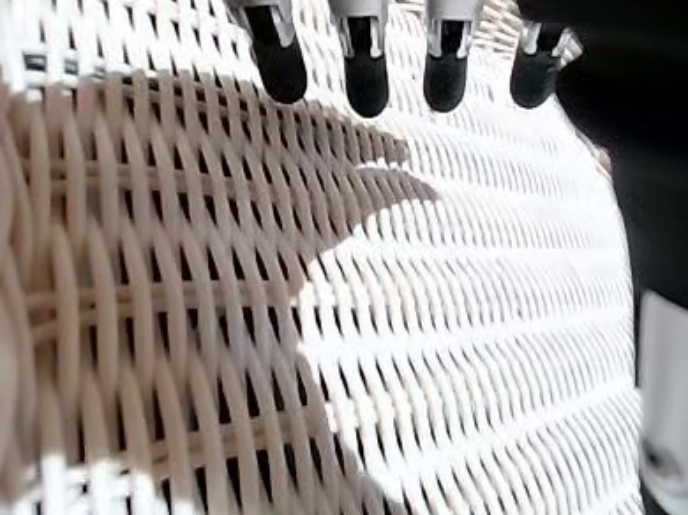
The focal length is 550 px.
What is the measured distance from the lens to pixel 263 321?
0.118m

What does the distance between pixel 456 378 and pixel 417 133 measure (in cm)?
9.2

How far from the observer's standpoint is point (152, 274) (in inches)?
4.34

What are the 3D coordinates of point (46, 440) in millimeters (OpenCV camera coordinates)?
(-44, 27, 86)

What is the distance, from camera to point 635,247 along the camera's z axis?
0.063m

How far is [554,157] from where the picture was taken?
254mm

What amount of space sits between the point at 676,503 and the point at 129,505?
8.0 centimetres

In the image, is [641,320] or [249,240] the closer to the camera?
[641,320]

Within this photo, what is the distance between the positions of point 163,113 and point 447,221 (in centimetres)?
9.4

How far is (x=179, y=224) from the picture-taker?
0.390 feet

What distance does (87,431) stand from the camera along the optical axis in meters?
0.090

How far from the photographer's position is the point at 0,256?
0.298 ft

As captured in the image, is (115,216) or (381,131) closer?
(115,216)

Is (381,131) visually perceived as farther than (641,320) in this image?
Yes

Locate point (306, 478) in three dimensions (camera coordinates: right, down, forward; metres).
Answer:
(-0.007, 0.042, 0.106)

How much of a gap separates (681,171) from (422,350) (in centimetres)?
10.0

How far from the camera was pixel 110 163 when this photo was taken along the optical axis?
0.117m

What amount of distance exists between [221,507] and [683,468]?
71mm

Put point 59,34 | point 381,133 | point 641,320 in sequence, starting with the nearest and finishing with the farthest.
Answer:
point 641,320 < point 59,34 < point 381,133

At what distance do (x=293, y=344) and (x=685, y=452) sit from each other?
75 mm

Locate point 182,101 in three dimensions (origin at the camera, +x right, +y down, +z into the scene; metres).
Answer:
(-0.039, -0.038, 0.138)

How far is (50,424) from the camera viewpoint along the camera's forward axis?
8.8 centimetres

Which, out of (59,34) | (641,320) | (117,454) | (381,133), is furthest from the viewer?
(381,133)
